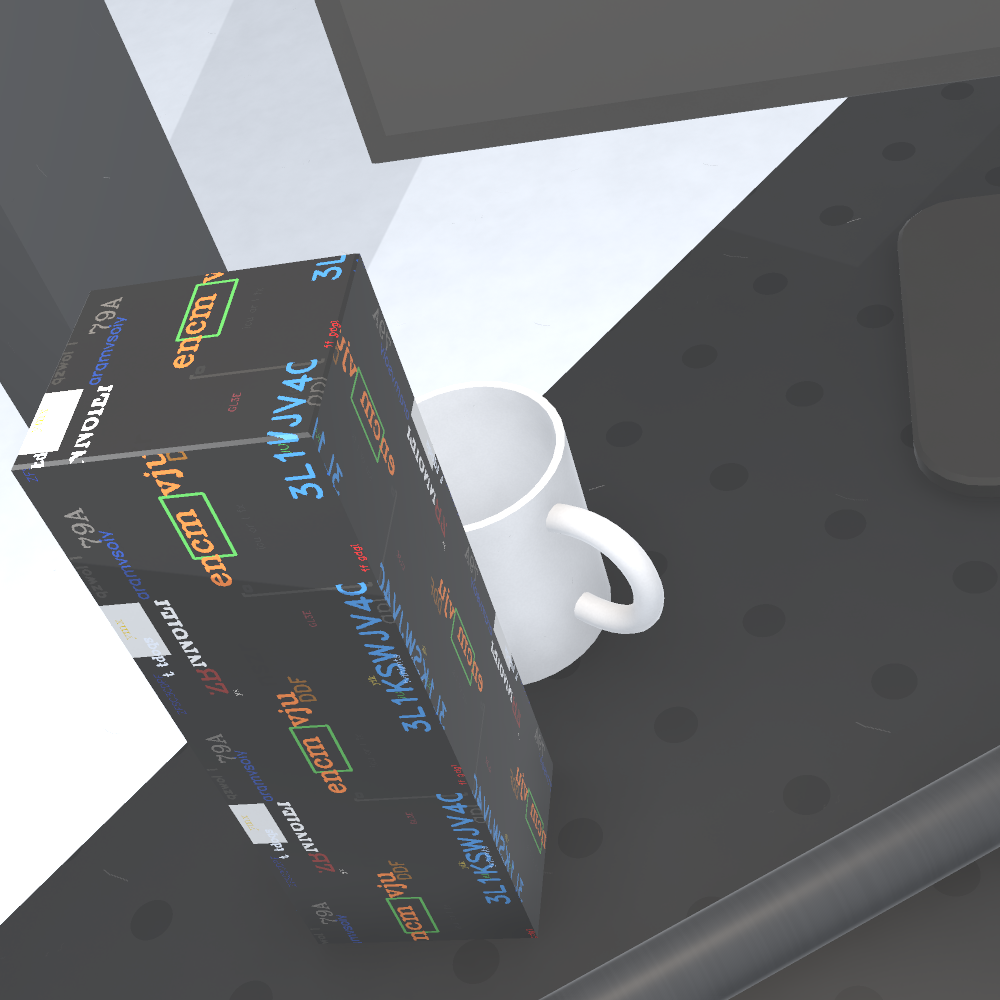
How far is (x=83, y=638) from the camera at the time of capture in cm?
183.5

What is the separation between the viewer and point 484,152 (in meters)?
2.360

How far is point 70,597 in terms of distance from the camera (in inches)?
74.43

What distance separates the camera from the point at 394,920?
1.575 feet

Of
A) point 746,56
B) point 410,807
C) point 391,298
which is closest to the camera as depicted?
point 410,807

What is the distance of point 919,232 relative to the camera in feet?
2.147

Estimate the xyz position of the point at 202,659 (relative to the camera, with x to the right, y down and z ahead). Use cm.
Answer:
(-7.5, 4.0, 39.2)

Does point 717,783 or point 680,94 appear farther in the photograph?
point 680,94

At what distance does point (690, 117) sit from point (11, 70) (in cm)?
119.8

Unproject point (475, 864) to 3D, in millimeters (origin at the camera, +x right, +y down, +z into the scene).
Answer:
(-7, 105, 451)

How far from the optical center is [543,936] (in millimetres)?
480

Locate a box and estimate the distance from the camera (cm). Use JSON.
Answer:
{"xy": [301, 593], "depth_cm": 36.9}

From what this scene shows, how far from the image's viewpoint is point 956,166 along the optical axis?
696 millimetres

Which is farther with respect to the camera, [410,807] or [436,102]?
[436,102]

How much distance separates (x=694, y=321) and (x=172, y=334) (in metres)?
0.340

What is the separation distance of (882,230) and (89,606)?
1386 mm

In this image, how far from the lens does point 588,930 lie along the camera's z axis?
1.566ft

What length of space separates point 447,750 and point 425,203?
196.0cm
